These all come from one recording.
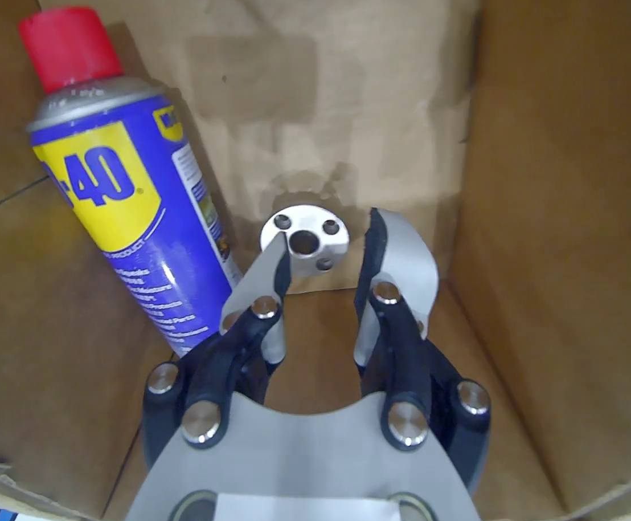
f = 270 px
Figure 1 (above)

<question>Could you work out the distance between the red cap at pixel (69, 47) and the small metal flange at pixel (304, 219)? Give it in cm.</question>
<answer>approximately 13.3 centimeters</answer>
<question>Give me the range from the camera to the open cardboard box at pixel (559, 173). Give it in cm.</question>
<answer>approximately 9.0 centimeters</answer>
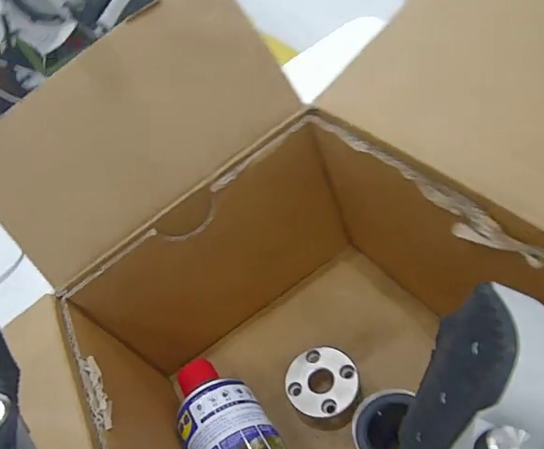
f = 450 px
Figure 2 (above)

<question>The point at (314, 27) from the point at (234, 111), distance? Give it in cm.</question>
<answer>approximately 179.5 centimeters</answer>
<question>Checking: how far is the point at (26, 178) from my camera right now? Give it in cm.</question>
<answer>approximately 30.7 centimeters</answer>
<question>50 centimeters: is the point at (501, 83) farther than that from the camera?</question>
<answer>no</answer>
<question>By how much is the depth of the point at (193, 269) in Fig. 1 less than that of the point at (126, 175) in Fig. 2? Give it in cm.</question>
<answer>17.1 centimeters</answer>
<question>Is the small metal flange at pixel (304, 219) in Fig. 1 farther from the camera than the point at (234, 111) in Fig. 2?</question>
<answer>no</answer>
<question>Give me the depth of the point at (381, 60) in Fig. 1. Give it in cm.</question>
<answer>approximately 12.7 centimeters</answer>
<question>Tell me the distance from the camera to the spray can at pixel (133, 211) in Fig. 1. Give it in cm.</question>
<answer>approximately 12.0 centimeters</answer>
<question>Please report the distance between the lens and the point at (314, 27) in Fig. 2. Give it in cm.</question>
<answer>approximately 196.3 centimeters</answer>
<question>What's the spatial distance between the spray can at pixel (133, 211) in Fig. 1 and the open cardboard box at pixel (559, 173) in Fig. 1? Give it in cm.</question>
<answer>approximately 17.3 centimeters</answer>
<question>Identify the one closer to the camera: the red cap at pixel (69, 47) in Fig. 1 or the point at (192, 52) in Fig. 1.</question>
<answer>the red cap at pixel (69, 47) in Fig. 1</answer>
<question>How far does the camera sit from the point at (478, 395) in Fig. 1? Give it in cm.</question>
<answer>approximately 6.8 centimeters</answer>
